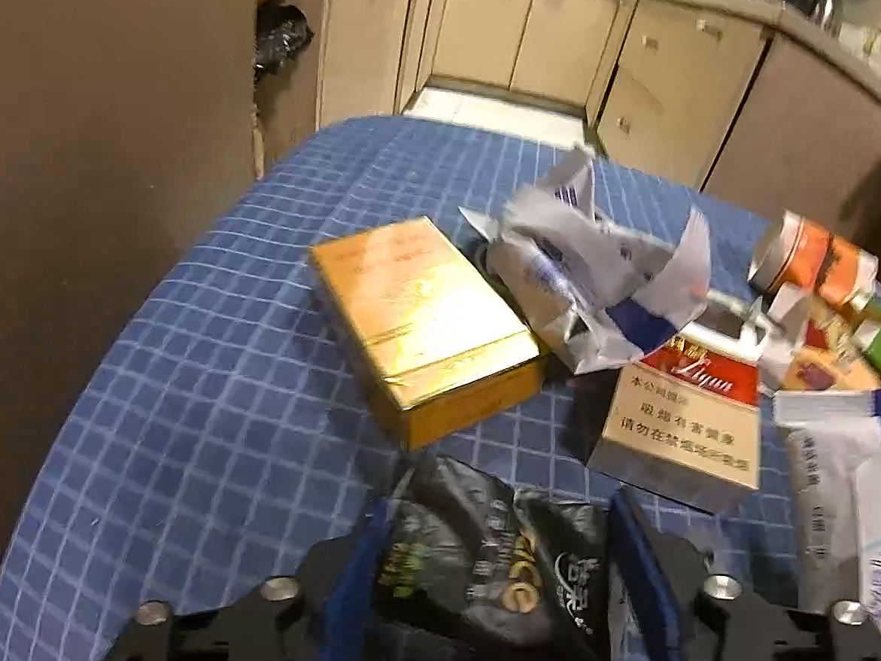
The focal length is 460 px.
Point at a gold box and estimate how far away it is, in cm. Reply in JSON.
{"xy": [443, 354], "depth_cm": 14.1}
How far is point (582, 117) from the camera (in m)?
2.012
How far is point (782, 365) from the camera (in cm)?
19.0
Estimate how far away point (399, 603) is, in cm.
9.3
